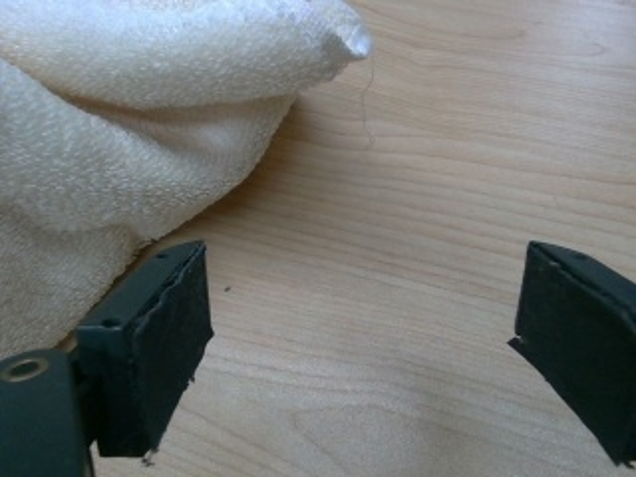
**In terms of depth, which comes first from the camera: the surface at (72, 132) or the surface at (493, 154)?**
the surface at (72, 132)

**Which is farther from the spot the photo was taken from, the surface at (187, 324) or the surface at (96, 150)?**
the surface at (96, 150)

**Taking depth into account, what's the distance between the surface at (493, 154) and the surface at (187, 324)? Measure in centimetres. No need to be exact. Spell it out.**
fifteen centimetres

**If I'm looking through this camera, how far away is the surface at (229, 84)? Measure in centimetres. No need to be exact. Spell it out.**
twelve centimetres

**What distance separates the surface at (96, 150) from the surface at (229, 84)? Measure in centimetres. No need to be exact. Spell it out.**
four centimetres

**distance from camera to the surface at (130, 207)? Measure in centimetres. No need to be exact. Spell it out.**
thirteen centimetres

